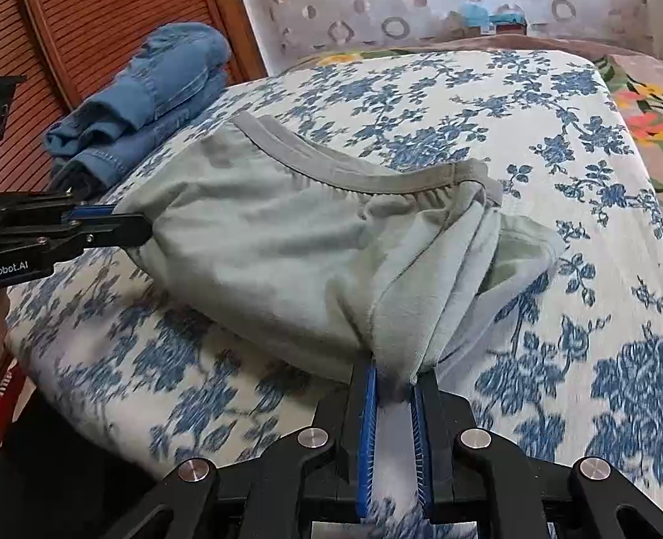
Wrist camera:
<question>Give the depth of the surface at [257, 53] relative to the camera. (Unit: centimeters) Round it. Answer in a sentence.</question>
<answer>Looking through the camera, the surface at [257, 53] is about 215 centimeters away.</answer>
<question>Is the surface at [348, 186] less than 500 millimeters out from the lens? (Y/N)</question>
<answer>Y</answer>
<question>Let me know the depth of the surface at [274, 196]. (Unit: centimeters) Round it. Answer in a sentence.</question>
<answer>The camera is separated from the surface at [274, 196] by 21 centimeters.</answer>
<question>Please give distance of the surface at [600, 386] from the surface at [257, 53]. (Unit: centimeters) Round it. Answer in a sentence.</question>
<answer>The distance separating the surface at [600, 386] and the surface at [257, 53] is roughly 253 centimeters.</answer>
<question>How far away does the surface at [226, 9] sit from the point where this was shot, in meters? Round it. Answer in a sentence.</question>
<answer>Looking through the camera, the surface at [226, 9] is about 1.20 meters away.</answer>
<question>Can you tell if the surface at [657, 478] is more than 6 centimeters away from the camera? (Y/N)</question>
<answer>Y</answer>
